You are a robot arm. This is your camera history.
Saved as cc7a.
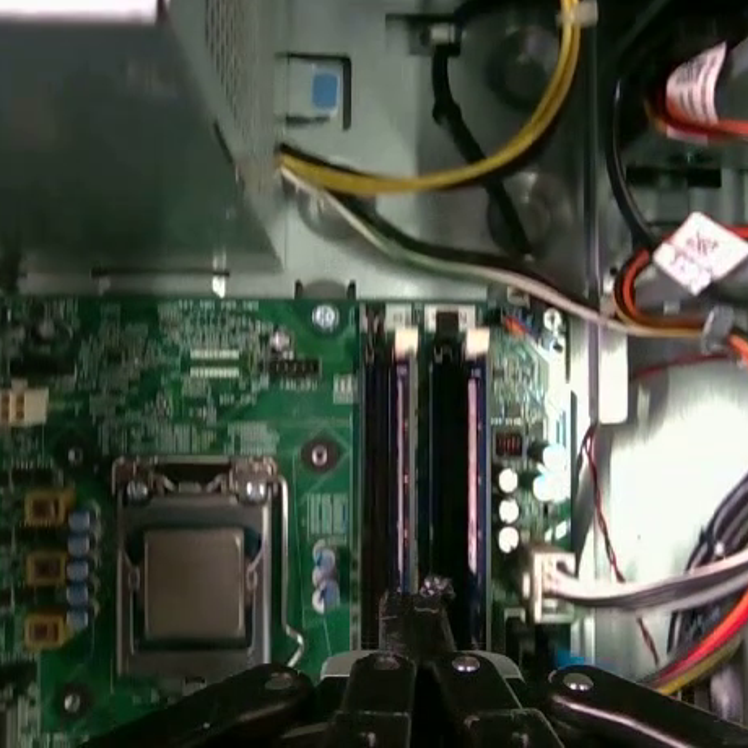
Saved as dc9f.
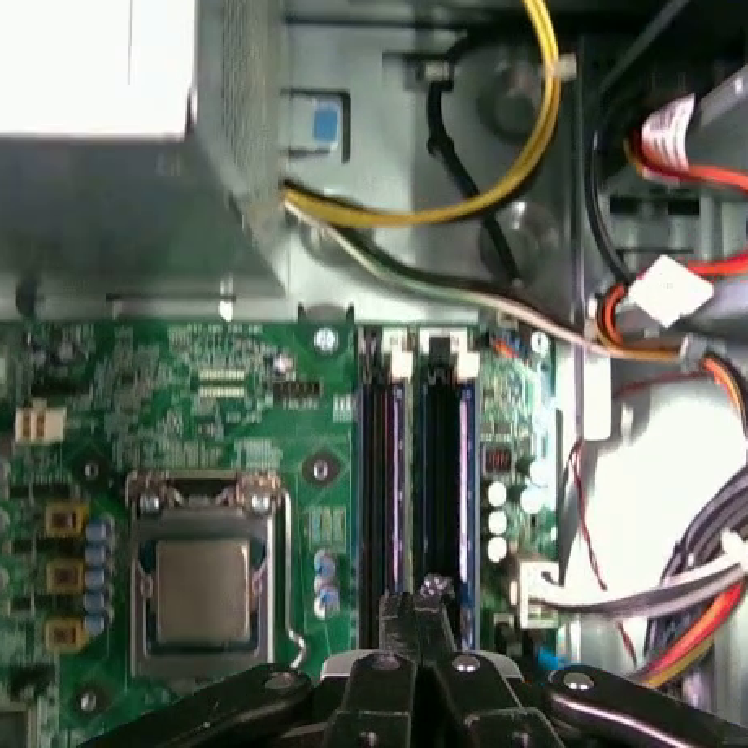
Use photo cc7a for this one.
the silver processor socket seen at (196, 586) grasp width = 1.2 inches
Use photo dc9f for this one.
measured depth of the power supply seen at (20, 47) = 2.9 inches
